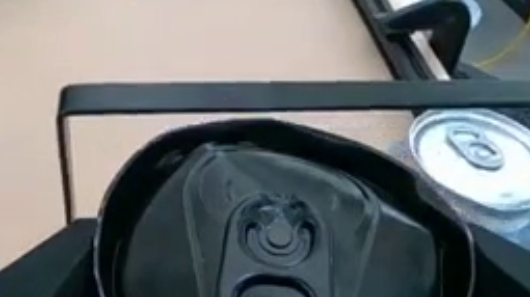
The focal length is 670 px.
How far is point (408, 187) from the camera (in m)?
0.10
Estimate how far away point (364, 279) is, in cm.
9.2
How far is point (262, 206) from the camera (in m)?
0.10
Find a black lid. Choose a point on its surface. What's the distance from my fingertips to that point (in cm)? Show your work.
Where the fingertips would meet: at (275, 251), depth ~ 10.9 cm
Black lid: at (271, 256), depth ~ 9.3 cm
Forward = object depth - fingertip depth = 9.3 - 10.9 = -1.6 cm
Right of the fingertips ~ -0.2 cm
Down from the fingertips ~ -0.2 cm
Total distance = sqrt(forward**2 + right**2 + down**2) = sqrt((-1.6)**2 + (-0.2)**2 + (-0.2)**2) = 1.6 cm
